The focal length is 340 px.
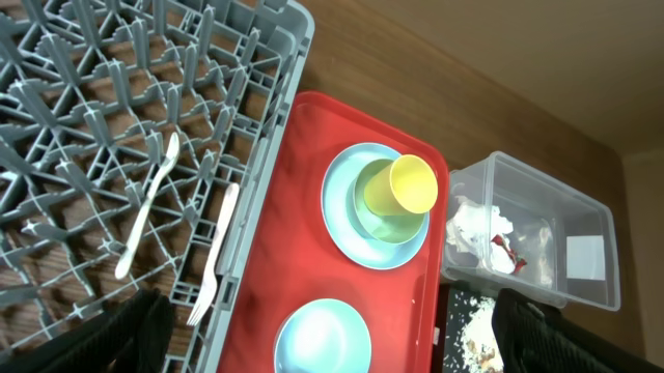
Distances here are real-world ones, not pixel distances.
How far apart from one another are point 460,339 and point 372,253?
204 mm

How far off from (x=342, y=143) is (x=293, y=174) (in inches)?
3.76

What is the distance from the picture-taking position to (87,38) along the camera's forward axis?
0.360 m

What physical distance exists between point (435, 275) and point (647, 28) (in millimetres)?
532

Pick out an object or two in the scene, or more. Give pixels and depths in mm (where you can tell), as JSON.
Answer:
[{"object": "white fork", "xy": [216, 254], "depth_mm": 365}, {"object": "red wrapper", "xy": [497, 240]}, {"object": "white spoon", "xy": [145, 207], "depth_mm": 347}, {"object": "pale bowl", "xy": [379, 224], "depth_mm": 486}]

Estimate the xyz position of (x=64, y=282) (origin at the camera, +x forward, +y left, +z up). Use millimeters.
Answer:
(321, 258, -92)

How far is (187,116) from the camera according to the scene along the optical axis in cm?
40.1

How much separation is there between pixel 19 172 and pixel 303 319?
32.8 centimetres

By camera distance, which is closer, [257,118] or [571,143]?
[257,118]

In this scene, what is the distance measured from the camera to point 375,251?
1.565 feet

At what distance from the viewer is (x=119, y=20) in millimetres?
396

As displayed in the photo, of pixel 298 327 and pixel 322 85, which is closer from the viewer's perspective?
pixel 298 327

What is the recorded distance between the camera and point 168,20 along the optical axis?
430 mm

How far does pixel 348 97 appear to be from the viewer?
530mm

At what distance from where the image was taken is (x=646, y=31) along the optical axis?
54.9cm

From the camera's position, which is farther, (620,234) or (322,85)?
(620,234)

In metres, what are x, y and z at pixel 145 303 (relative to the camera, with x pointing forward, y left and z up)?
(0.084, 0.047, -0.029)

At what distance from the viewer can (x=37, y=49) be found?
0.344 m
